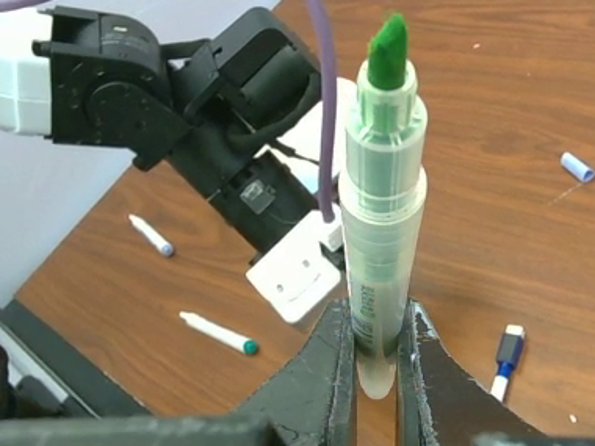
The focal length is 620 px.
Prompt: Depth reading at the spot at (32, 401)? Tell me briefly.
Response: Close to 58.9 cm.

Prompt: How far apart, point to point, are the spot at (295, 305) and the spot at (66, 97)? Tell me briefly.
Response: Around 16.9 cm, point to point.

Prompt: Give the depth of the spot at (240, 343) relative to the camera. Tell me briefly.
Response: Estimated at 55.4 cm.

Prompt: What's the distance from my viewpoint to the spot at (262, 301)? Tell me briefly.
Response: It's roughly 58.3 cm from the lens.

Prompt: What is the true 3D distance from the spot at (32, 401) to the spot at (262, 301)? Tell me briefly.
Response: My estimate is 22.6 cm.

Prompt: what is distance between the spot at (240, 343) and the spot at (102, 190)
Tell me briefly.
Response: Close to 40.6 cm.

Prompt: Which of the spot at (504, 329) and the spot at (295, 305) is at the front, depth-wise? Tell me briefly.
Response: Closer: the spot at (295, 305)

